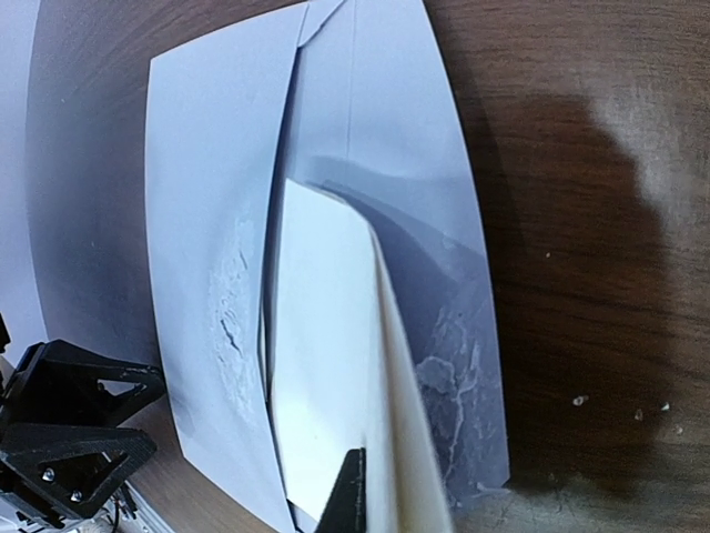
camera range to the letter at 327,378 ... 10.8 centimetres
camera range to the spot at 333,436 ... 11.2 centimetres
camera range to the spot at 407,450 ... 7.1 centimetres
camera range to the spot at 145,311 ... 17.8 centimetres
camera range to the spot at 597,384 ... 7.0 centimetres
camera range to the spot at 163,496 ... 25.2 centimetres
